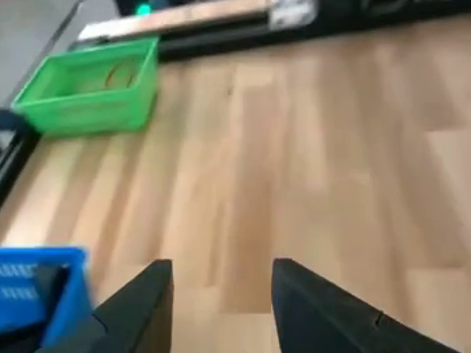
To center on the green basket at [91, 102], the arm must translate left.
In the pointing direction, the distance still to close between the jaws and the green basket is 37.4 cm.
